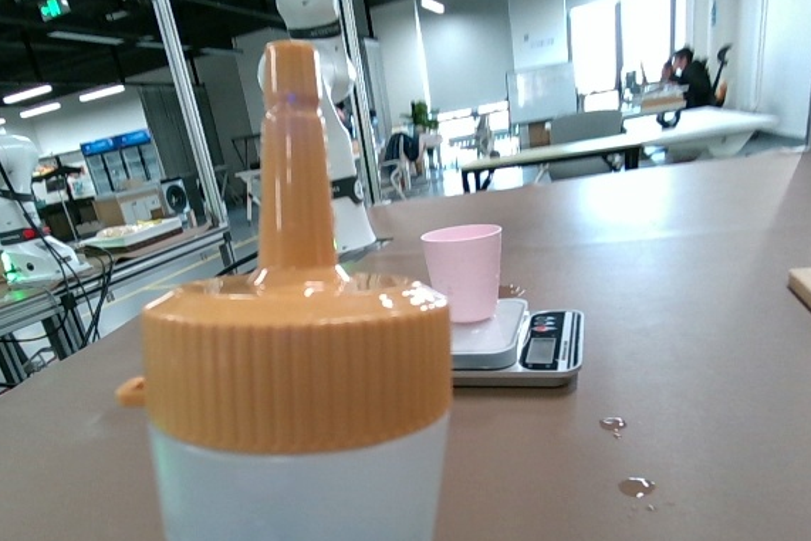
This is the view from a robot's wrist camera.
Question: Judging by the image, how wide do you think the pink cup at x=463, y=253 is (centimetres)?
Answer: roughly 6.5 cm

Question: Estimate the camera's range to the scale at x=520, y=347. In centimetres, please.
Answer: roughly 49.7 cm

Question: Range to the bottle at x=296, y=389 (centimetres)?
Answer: roughly 7.4 cm

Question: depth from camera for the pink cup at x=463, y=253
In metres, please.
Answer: roughly 0.493 m

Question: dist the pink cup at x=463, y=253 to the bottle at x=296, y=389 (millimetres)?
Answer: roughly 437 mm

